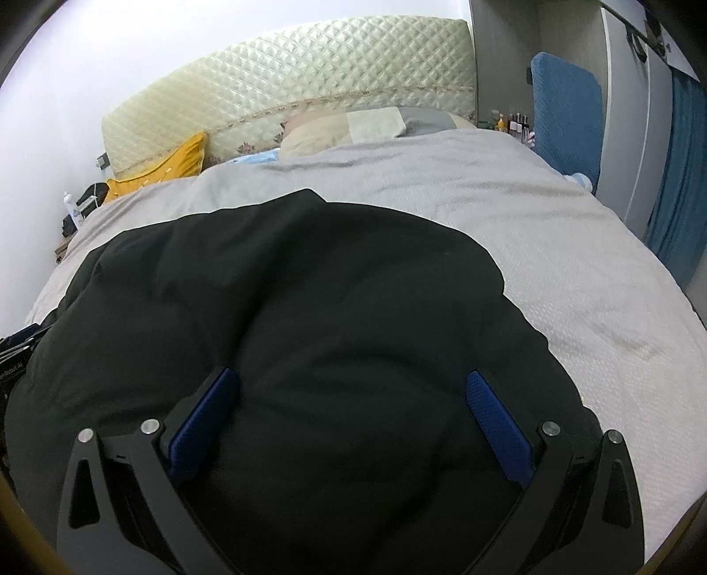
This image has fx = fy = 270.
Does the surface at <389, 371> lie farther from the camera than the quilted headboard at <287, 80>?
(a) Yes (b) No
b
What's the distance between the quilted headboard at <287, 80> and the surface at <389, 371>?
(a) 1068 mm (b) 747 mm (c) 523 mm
a
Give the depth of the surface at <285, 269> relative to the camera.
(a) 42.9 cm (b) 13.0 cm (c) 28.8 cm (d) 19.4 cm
b
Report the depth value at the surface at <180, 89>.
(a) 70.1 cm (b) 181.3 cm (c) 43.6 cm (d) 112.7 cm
a
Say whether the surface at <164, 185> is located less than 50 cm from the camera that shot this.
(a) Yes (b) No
b
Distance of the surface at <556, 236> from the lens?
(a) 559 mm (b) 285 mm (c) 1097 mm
b
